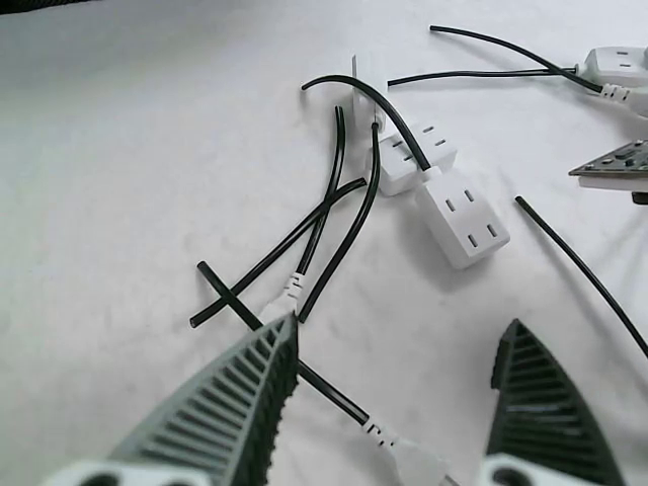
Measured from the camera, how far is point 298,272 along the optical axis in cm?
22.4

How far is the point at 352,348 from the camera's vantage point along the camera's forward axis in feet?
0.683

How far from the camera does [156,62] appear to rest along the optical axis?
28.4 centimetres

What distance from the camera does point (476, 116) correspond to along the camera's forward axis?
256 millimetres

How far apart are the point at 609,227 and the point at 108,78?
28.8cm

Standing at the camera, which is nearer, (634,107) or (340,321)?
(340,321)

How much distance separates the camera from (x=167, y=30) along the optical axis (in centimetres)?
29.6

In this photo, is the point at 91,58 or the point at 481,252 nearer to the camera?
the point at 481,252

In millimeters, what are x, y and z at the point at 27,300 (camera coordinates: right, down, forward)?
(-139, 30, 224)

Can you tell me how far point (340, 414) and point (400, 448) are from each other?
0.027m

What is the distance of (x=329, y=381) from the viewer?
20.3 cm

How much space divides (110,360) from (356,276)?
0.119 m

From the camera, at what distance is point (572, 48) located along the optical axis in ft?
0.946

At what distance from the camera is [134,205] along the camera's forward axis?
243 millimetres

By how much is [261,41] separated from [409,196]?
143mm

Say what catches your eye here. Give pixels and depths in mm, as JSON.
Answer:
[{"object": "loose plug", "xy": [417, 464], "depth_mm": 185}]

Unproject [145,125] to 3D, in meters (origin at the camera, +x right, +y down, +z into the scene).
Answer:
(-0.096, -0.064, 0.263)

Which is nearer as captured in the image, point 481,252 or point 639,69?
point 481,252
